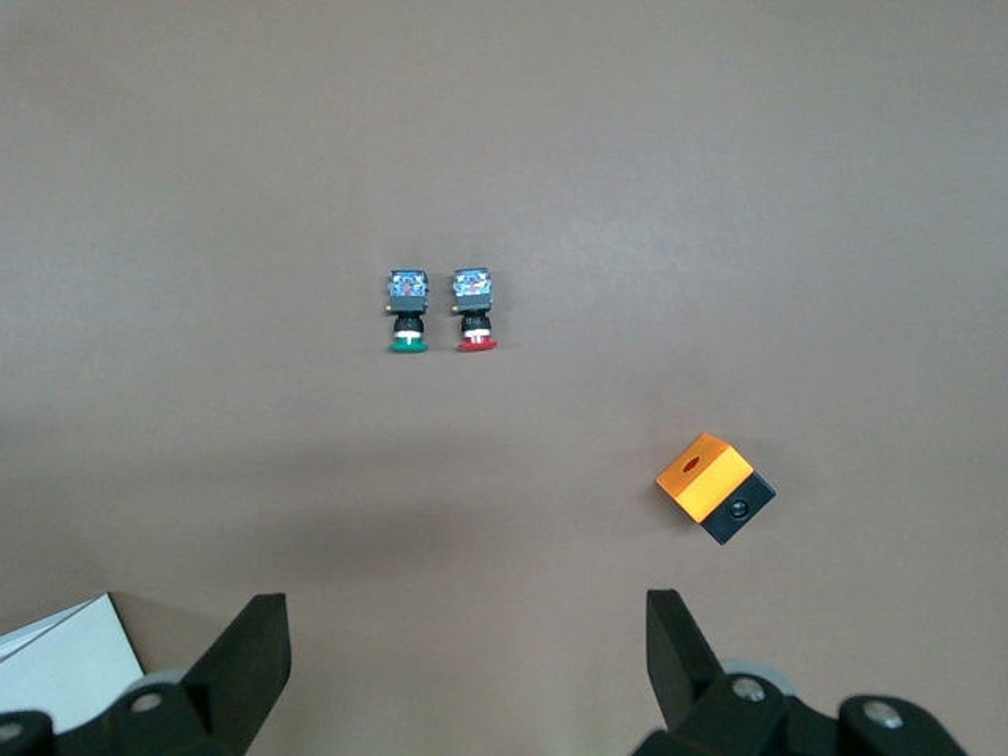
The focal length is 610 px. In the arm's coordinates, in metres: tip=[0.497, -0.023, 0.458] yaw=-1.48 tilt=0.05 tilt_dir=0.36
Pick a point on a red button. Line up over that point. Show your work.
Red button: pixel (476, 306)
Where the gripper would land: (499, 408)
Error right in the picture ≈ -0.021 m
Error up in the picture ≈ 0.103 m
Picture right, in the arm's axes = (cos(yaw), sin(yaw)) = (cos(-1.48), sin(-1.48)) = (0.091, -0.996)
Picture up, in the arm's axes = (-sin(yaw), cos(yaw)) = (0.996, 0.091)
Move = error right × picture right + error up × picture up = -0.021 × (0.091, -0.996) + 0.103 × (0.996, 0.091) = (0.101, 0.030) m
Target = tip + move = (0.497, -0.023) + (0.101, 0.030) = (0.598, 0.007) m
Length of the move = √(0.101² + 0.030²) = 0.105 m
Lined up before the move (within 0.02 m)? 0.105 ≥ 0.02, so no
